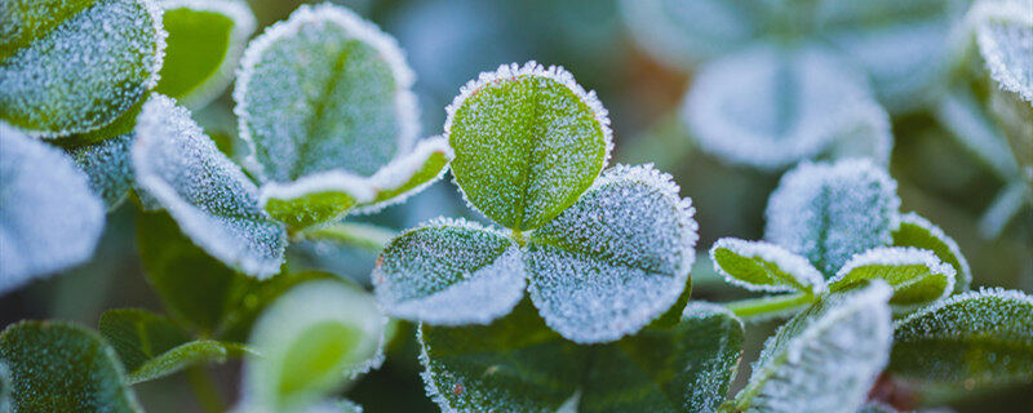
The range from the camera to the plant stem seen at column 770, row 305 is 100 millimetres.
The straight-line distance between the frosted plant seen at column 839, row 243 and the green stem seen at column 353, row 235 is 39 millimetres.
